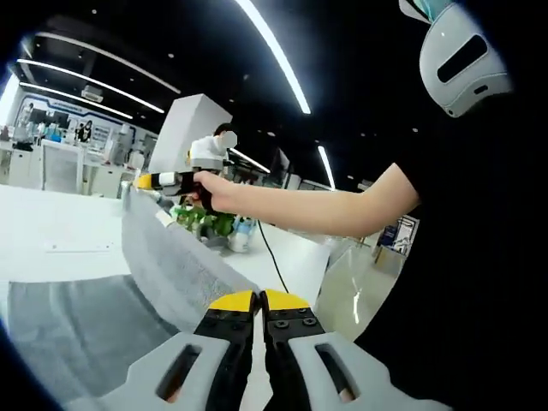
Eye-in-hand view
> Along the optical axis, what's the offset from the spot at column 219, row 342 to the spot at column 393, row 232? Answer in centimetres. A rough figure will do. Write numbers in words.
Five hundred two centimetres.
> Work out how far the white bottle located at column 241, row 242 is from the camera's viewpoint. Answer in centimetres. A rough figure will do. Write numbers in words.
Eighty-three centimetres.
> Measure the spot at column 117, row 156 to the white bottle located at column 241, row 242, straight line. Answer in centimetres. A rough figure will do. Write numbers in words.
Three hundred twenty-eight centimetres.
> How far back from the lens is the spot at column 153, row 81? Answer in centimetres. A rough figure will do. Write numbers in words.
Two hundred seventy-six centimetres.
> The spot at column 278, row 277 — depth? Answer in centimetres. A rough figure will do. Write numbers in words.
Seventy centimetres.
